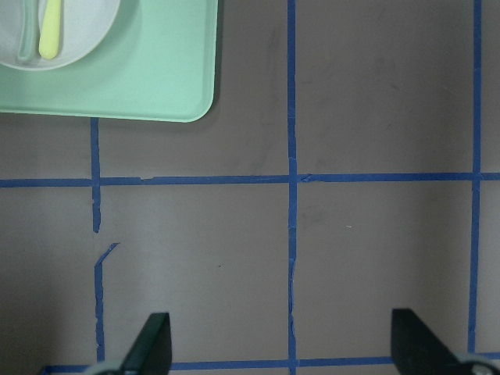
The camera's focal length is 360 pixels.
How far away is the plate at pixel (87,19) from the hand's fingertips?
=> 43.8 cm
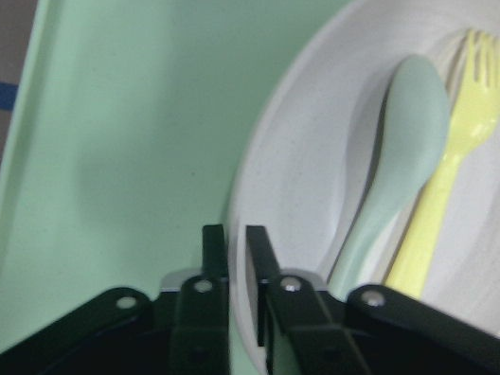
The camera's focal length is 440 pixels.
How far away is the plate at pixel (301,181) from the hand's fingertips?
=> 4.7 cm
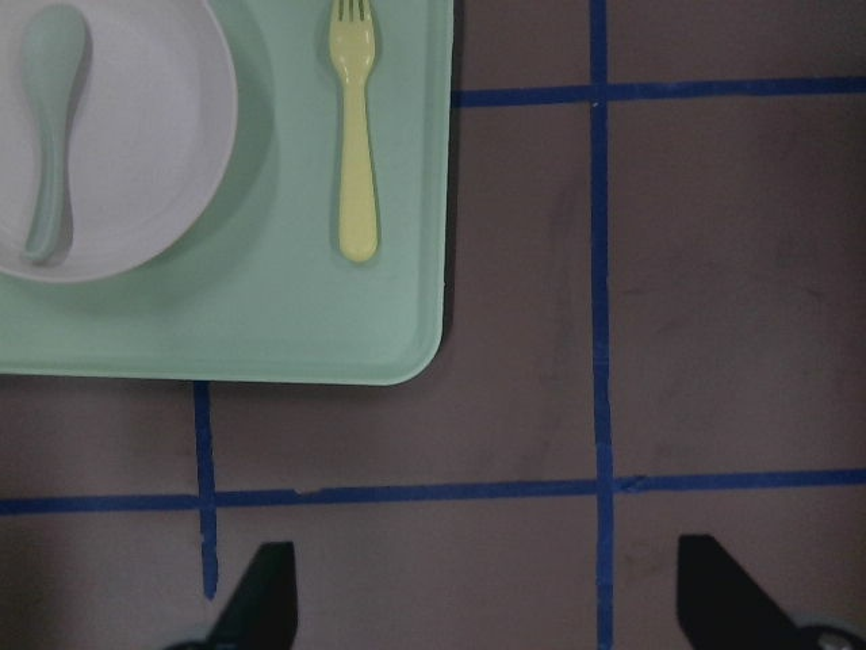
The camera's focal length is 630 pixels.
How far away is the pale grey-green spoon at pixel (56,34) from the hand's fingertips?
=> 37.3 cm
